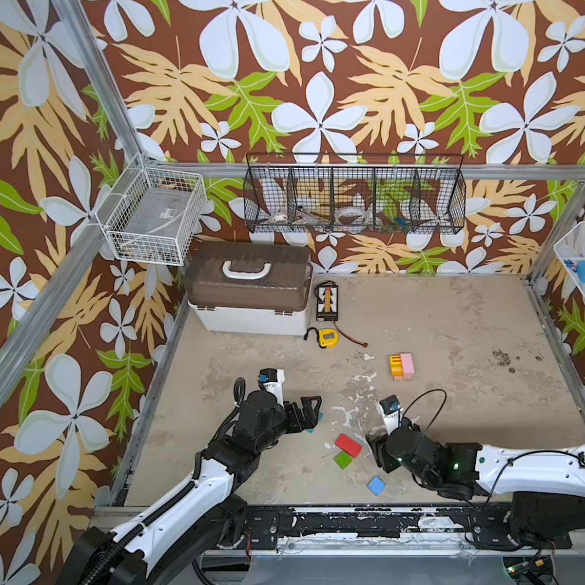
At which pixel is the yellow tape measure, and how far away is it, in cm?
(329, 338), 104.2 cm
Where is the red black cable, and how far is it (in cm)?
(363, 343), 105.1 cm
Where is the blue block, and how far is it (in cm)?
(377, 486), 80.8 cm
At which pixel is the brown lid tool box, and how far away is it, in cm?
(249, 298), 96.6 cm
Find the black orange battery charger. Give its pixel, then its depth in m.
(326, 300), 1.142 m
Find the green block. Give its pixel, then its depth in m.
(343, 460), 0.848 m
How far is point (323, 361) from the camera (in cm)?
102.1
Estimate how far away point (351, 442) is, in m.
0.878
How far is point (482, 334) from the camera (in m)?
1.084
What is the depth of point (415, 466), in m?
0.620
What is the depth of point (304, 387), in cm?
97.4
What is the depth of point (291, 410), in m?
0.749
